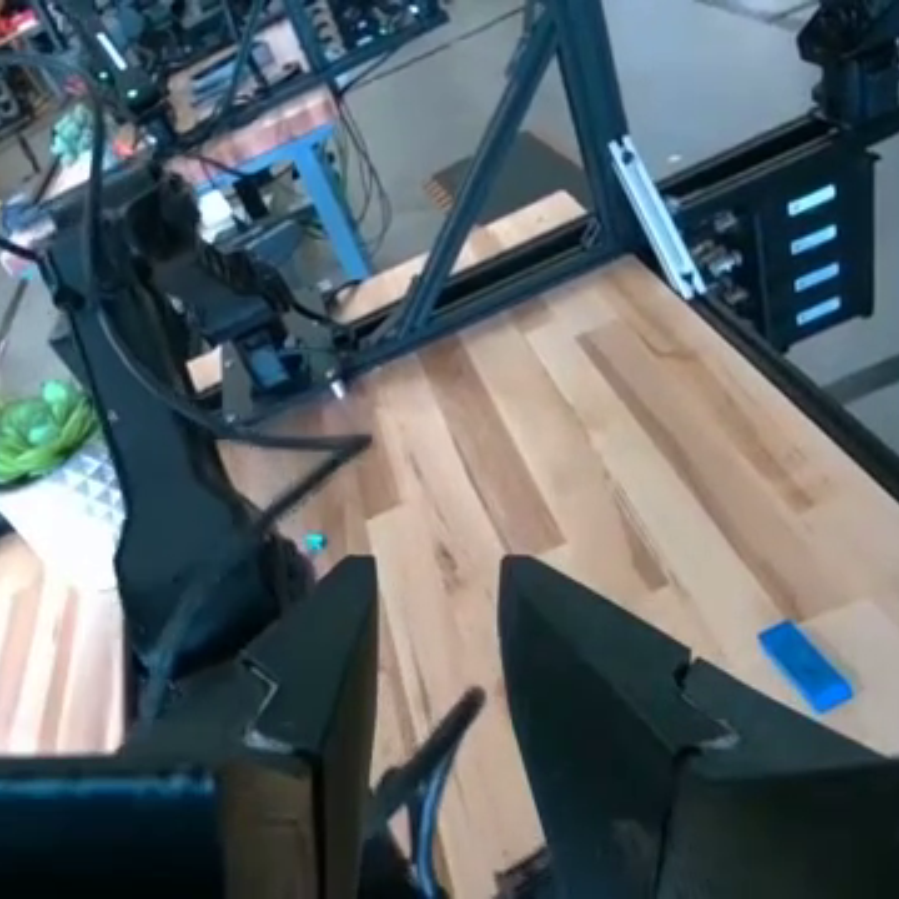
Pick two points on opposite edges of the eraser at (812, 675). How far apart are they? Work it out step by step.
True size ≈ 5.1 cm
Endpoints: (773, 627), (838, 706)
Size in pixels = √((838 − 773)² + (706 − 627)²) = 102 px
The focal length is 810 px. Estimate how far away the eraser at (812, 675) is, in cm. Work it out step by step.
Distance = focal length × true size / size in pixels = 810 × 5.1 / 102 = 40.5 cm
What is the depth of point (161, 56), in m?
2.178
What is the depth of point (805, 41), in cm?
74.2
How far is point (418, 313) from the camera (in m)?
0.790
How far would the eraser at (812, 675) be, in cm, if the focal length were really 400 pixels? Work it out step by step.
Distance = focal length × true size / size in pixels = 400 × 5.1 / 102 = 20.0 cm
